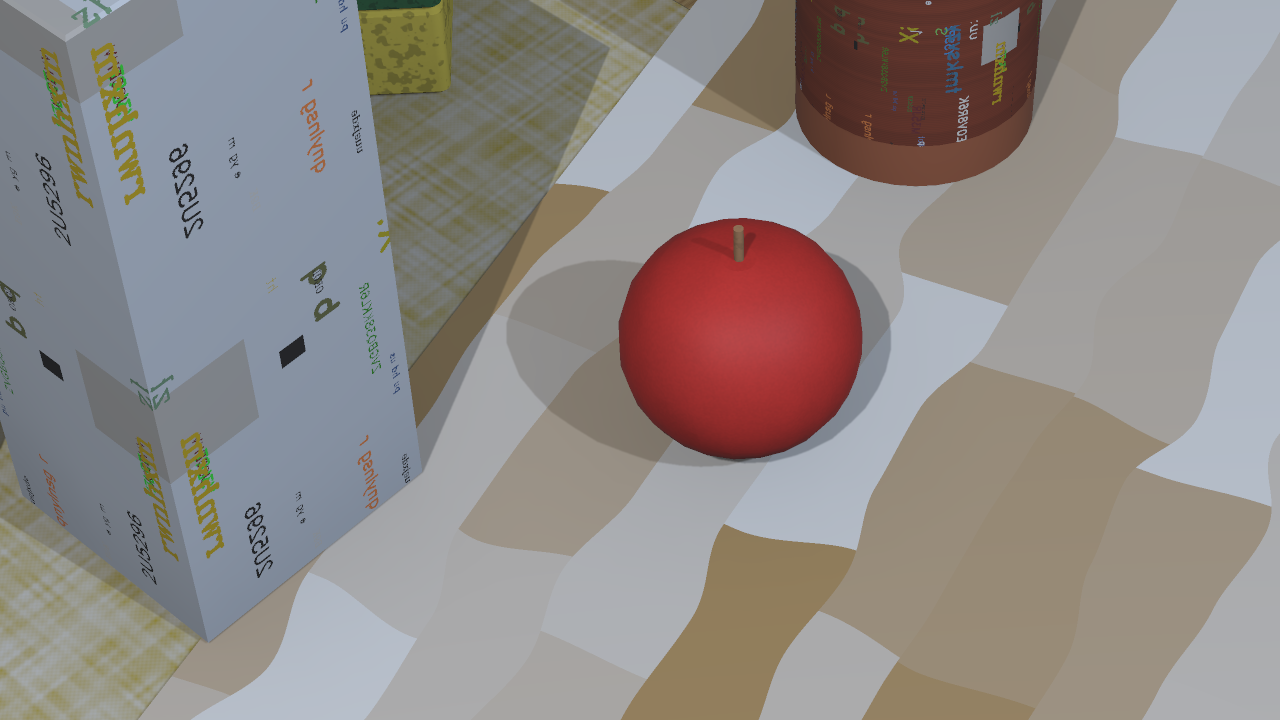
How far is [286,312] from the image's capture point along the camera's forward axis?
2.148 ft

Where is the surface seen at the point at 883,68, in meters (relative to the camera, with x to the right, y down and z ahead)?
(0.065, -0.078, 0.768)

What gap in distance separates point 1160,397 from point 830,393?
9.4 cm

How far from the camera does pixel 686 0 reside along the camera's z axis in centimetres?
225.2

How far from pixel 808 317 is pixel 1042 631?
94 millimetres

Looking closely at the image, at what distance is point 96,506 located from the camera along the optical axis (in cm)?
69.7

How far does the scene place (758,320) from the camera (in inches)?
27.26

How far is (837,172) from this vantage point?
802mm

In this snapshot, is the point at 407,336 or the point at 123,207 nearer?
the point at 123,207

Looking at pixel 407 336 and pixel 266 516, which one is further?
pixel 407 336

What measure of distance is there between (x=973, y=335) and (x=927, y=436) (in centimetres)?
3.8

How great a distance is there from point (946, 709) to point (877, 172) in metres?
0.180

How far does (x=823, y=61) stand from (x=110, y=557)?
0.763 ft

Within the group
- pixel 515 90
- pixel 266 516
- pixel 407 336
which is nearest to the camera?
pixel 266 516

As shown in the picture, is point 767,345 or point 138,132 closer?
point 138,132

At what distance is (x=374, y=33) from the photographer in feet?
2.668

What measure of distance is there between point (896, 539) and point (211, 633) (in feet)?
0.553

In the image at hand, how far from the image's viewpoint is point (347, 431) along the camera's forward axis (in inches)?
27.44

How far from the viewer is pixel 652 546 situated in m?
0.713

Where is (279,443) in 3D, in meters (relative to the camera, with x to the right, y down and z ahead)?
(-0.085, 0.020, 0.678)

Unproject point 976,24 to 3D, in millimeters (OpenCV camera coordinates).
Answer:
(88, -88, 758)

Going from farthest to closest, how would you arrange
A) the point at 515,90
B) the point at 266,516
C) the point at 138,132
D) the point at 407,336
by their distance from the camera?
the point at 515,90
the point at 407,336
the point at 266,516
the point at 138,132

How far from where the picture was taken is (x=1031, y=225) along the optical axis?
78.5 cm
